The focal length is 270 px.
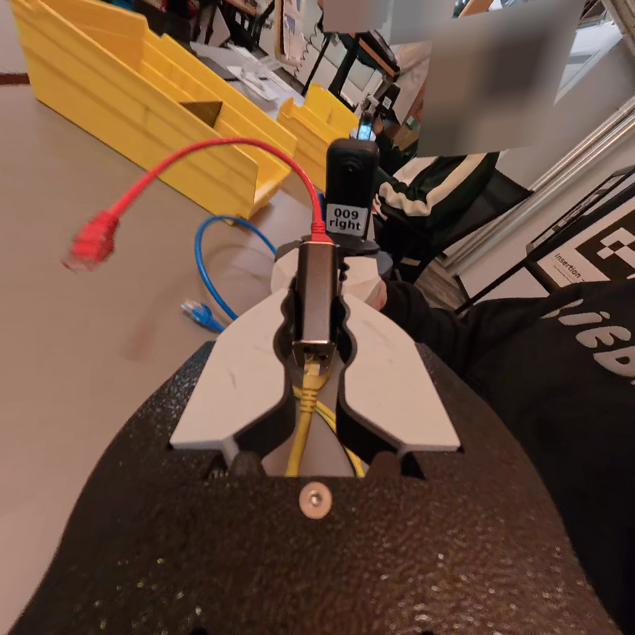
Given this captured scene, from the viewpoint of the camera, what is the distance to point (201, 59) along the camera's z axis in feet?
2.699

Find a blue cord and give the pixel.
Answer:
(202,268)

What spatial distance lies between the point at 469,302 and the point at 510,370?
880 millimetres

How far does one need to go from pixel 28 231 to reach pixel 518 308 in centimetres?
59.7

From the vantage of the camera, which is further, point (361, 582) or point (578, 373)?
point (578, 373)

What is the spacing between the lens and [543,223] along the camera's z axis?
306.9cm

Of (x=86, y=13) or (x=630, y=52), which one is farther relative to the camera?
(x=630, y=52)

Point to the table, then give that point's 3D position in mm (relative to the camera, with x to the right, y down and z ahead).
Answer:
(68, 343), at (-182, 19, 195)

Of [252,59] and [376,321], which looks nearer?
[376,321]

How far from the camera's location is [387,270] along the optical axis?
0.202 metres

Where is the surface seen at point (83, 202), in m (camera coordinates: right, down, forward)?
(-0.241, -0.118, 0.274)

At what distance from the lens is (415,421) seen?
0.220 feet

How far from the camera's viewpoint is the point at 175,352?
23.5 centimetres

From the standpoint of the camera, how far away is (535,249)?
2.253ft

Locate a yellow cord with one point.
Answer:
[304,422]

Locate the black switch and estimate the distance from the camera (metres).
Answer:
(316, 292), 0.130 metres

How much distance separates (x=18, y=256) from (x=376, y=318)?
286 mm

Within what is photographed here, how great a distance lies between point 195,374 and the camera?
3.15 inches

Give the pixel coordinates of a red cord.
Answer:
(220, 144)

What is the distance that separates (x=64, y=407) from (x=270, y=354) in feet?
0.585

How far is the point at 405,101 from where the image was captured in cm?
262.4

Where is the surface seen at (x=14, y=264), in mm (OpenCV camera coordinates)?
(-234, -41, 206)
